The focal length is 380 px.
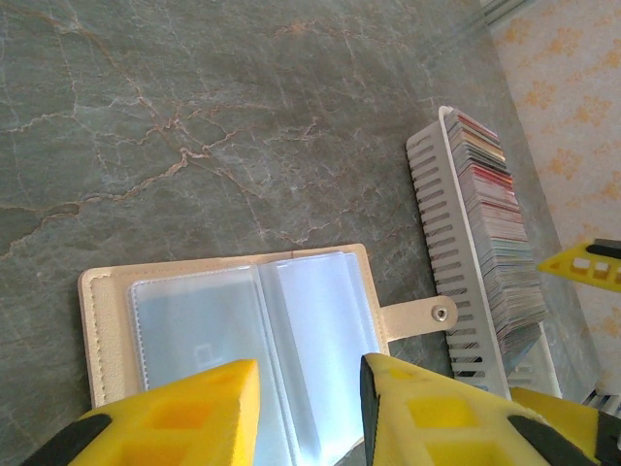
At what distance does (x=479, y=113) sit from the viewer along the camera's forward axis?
0.517m

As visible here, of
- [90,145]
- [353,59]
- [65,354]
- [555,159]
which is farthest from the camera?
[555,159]

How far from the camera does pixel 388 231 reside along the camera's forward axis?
277 mm

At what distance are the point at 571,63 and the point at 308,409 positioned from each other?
0.792m

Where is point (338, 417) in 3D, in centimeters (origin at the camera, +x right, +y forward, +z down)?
(1.6, 18.4, 8.9)

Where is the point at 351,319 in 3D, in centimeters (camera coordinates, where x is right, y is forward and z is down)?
(2.5, 21.0, 4.7)

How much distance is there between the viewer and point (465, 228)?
0.903 feet

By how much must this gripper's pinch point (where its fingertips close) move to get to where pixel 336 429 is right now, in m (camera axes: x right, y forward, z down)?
(0.013, 0.087, 0.058)

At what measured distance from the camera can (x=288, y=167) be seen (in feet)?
0.731

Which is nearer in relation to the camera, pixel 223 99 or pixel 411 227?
pixel 223 99

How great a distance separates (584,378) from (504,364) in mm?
378

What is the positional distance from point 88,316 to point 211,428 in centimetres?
8.7

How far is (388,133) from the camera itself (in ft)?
1.049

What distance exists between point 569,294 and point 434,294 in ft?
1.368

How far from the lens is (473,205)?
10.93 inches

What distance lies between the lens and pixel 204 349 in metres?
0.148

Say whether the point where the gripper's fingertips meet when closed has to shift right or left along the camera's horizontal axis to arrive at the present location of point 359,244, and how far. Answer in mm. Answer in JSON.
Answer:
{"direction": "right", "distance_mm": 32}

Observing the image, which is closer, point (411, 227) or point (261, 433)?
point (261, 433)

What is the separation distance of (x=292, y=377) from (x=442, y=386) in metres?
0.111

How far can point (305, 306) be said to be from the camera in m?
0.189

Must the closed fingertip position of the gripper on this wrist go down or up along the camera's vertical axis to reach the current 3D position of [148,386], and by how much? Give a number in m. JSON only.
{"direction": "down", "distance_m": 0.018}

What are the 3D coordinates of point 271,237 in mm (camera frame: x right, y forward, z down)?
(-18, 199, 2)

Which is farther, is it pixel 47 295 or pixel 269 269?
pixel 269 269

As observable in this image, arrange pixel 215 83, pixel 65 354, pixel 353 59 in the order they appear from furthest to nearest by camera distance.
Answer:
1. pixel 353 59
2. pixel 215 83
3. pixel 65 354

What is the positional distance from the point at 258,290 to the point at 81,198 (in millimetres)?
80

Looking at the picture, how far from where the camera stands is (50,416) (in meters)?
0.117

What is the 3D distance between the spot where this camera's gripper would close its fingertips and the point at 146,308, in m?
0.075
